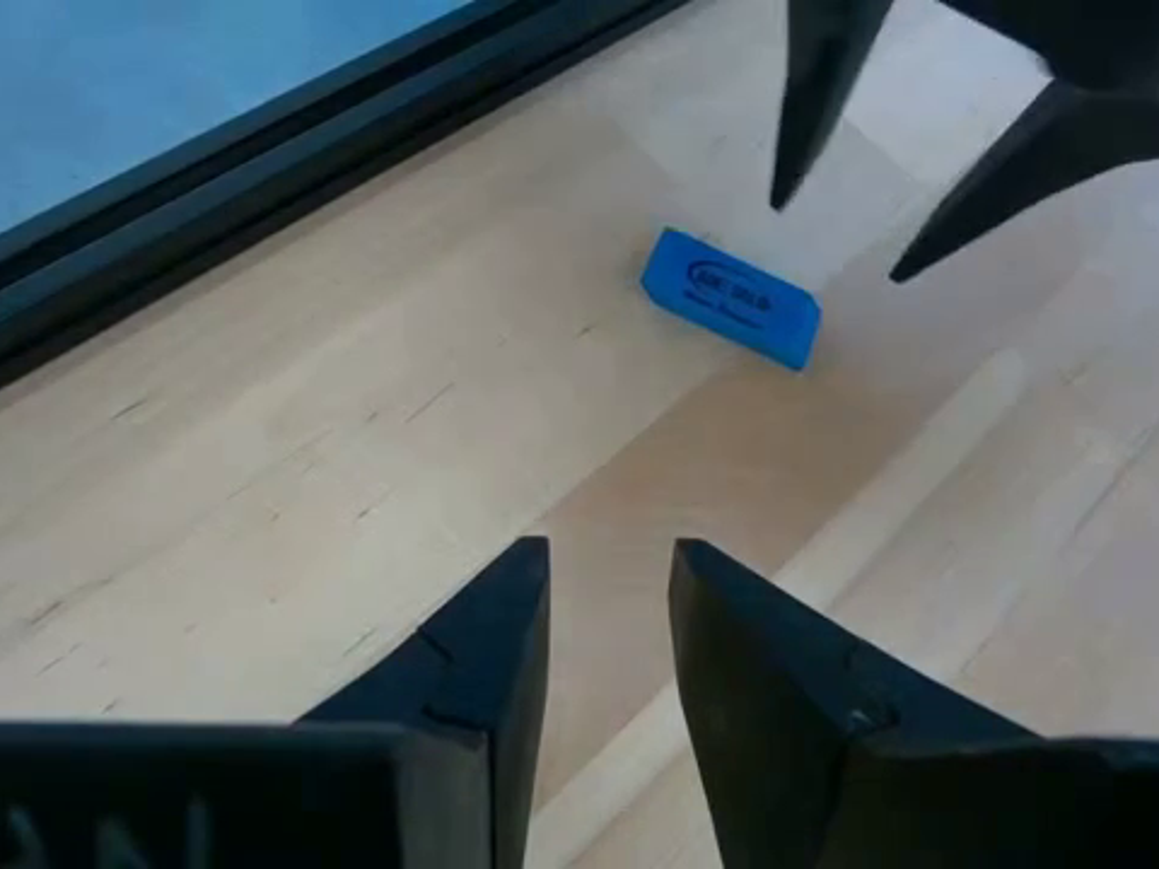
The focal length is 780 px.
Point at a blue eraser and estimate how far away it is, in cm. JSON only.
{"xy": [730, 295], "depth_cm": 20.6}
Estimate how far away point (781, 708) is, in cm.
6.8
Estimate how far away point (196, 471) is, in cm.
17.2
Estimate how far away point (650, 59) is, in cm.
24.2
